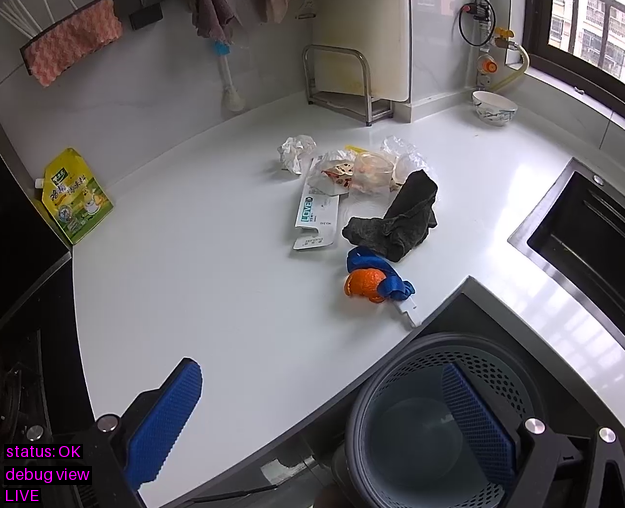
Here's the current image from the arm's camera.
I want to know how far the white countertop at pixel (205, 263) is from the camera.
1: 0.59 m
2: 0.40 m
2
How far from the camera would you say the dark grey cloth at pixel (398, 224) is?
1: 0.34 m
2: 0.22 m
1
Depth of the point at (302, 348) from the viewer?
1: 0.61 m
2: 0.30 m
2
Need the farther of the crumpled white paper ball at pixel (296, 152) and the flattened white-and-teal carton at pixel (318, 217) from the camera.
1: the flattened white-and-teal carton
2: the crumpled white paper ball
2
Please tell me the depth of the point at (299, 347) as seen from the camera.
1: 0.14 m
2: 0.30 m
2
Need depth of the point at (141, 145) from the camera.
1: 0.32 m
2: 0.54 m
2
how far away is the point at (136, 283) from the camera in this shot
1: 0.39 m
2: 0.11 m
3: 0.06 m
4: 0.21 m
1
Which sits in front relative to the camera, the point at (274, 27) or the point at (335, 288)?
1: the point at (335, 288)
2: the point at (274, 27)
1
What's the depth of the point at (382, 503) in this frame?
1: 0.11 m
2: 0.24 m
2
